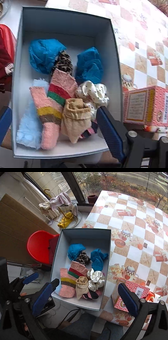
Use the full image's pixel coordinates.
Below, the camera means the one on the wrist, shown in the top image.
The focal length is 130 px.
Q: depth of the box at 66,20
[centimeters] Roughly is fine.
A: 27 centimeters.
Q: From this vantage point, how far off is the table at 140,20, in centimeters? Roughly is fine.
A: 47 centimeters.
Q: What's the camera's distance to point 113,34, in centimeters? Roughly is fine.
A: 27 centimeters.
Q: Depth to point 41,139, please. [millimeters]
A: 186 millimeters.
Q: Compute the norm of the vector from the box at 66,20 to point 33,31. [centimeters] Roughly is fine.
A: 10 centimeters.
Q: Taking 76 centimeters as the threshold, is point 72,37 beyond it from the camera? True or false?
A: False.
